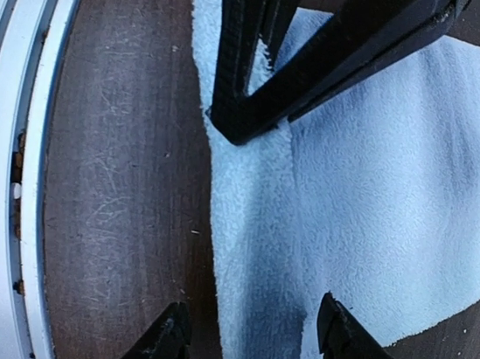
The blue towel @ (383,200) sits 3.2 inches from the gripper's fingertips.
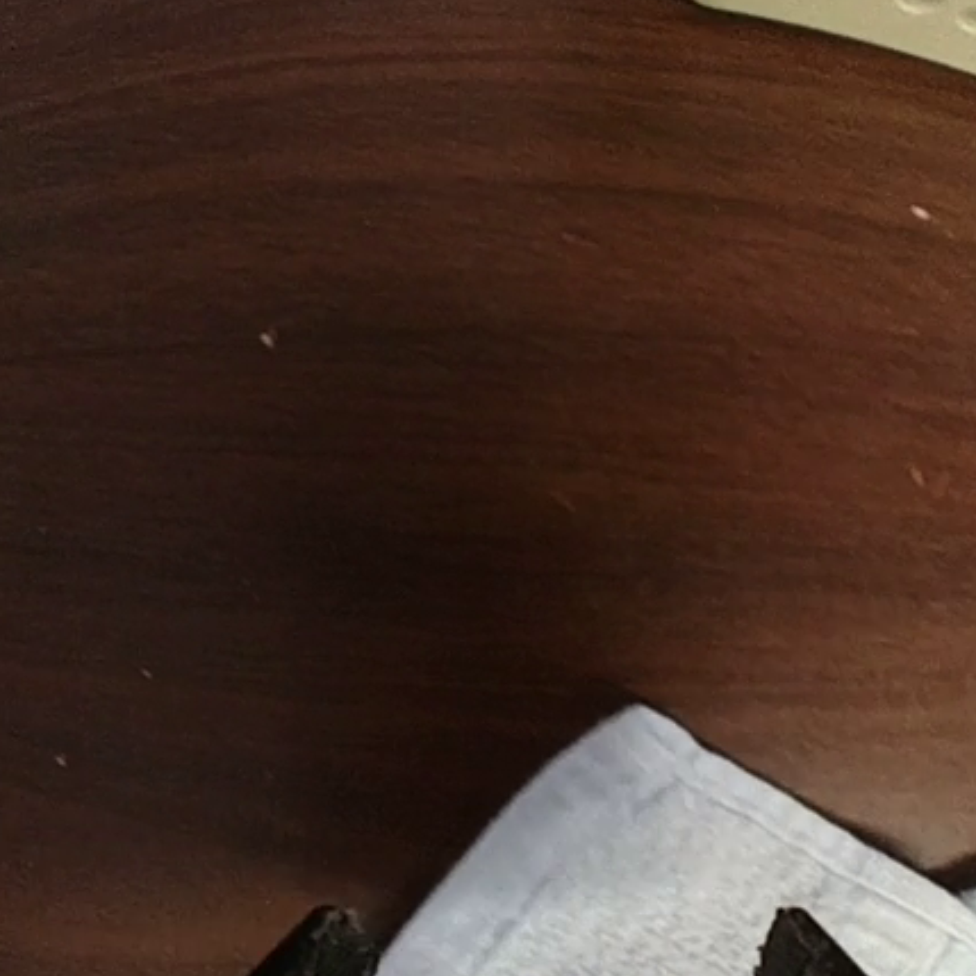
The towel @ (588,943) sits 1.4 inches from the gripper's fingertips.
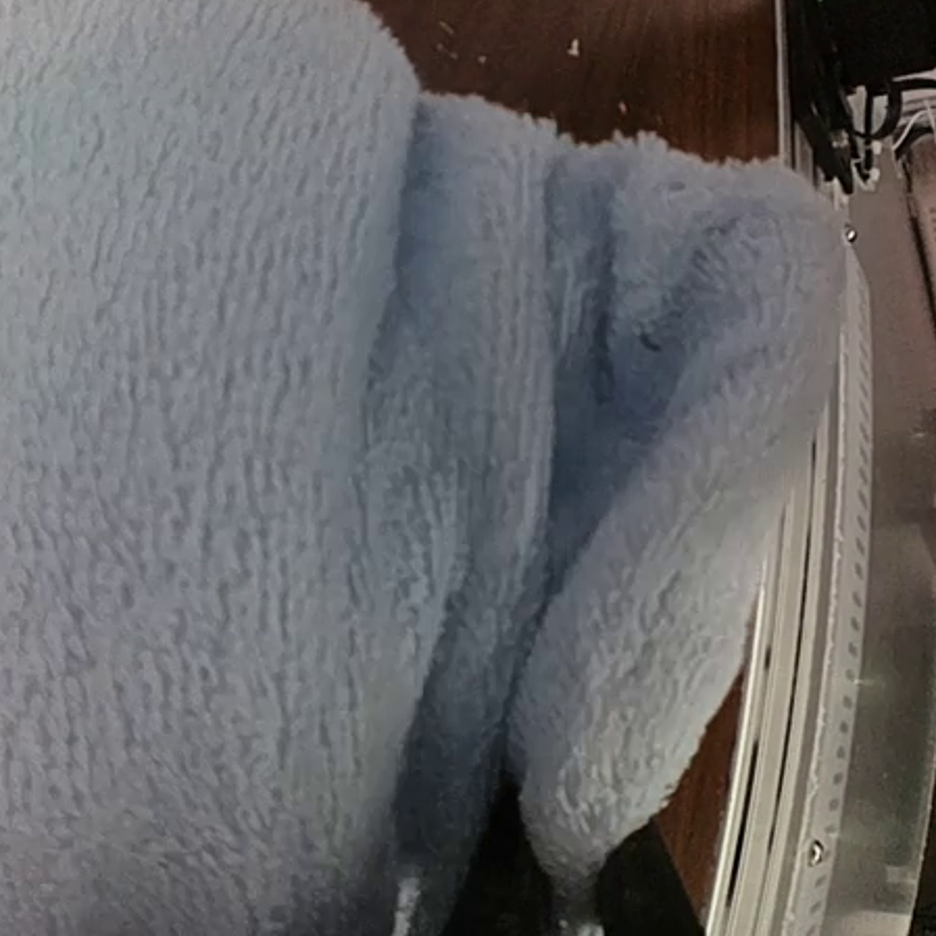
The light blue terry-cloth towel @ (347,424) sits 2.6 inches from the gripper's fingertips.
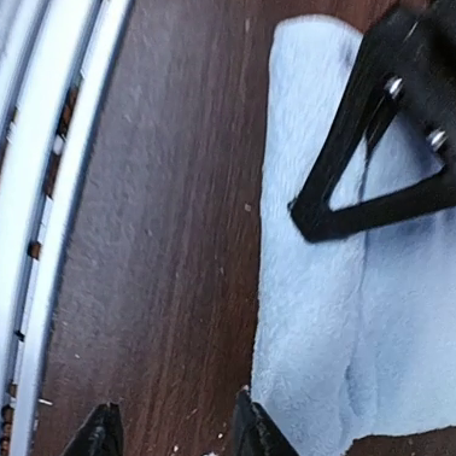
The light blue terry-cloth towel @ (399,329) sits 4.8 inches from the gripper's fingertips.
